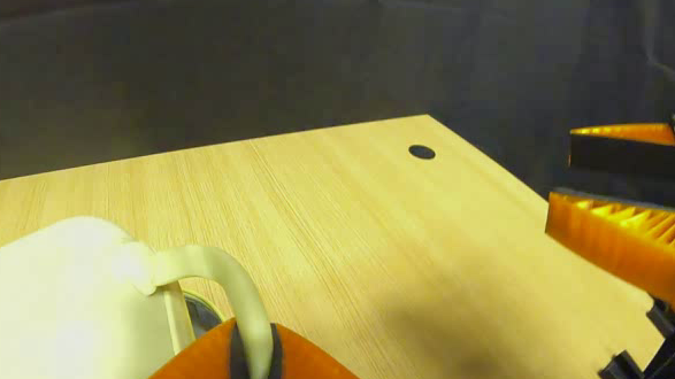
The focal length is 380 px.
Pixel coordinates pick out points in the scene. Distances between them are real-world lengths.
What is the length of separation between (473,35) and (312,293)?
693mm

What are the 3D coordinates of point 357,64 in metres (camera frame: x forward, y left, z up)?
(0.676, -0.046, 0.271)

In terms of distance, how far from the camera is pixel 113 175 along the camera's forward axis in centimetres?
59.4

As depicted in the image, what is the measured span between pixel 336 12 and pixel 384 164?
350 millimetres

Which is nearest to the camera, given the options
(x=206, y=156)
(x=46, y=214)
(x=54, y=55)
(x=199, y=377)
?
(x=199, y=377)

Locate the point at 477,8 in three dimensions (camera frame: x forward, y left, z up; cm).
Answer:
(67.1, -32.8, 42.9)

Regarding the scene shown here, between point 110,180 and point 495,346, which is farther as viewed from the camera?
point 110,180

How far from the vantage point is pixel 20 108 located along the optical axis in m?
0.411

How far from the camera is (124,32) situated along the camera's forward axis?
1.402 ft

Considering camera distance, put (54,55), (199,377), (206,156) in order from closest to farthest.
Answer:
(199,377), (54,55), (206,156)

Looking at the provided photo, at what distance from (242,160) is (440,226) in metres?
0.399

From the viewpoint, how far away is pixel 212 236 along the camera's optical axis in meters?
0.537

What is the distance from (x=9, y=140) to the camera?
17.12 inches

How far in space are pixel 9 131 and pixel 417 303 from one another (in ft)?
2.343

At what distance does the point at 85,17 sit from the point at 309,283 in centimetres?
54.1

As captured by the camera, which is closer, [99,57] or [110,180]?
[99,57]

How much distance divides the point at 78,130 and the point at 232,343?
1.885ft

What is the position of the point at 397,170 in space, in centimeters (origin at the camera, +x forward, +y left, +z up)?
(73.7, -12.2, 4.2)

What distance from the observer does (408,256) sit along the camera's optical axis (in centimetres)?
55.5

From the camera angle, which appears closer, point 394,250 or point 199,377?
point 199,377

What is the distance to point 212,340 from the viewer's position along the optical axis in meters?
0.120

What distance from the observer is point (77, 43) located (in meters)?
0.398

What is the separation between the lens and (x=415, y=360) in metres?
0.405
